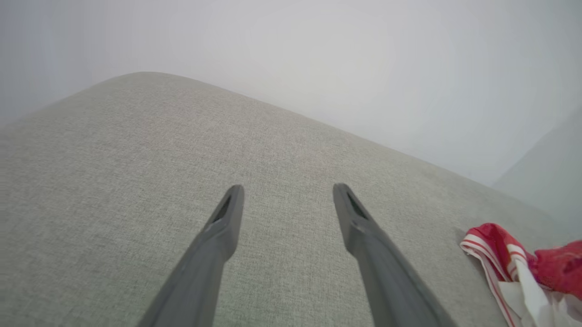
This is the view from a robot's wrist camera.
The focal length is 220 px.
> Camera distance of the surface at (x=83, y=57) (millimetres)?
From where the picture was taken, the surface at (x=83, y=57) is about 565 millimetres away.
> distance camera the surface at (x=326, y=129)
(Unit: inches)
The camera sees the surface at (x=326, y=129) at a depth of 16.4 inches.
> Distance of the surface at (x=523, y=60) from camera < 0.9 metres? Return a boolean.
true
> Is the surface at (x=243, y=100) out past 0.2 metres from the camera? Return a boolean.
true
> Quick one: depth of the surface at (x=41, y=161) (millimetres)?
The depth of the surface at (x=41, y=161) is 192 millimetres.
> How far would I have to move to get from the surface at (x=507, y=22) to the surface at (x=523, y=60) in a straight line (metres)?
The vector from the surface at (x=507, y=22) to the surface at (x=523, y=60) has a length of 0.112 metres.
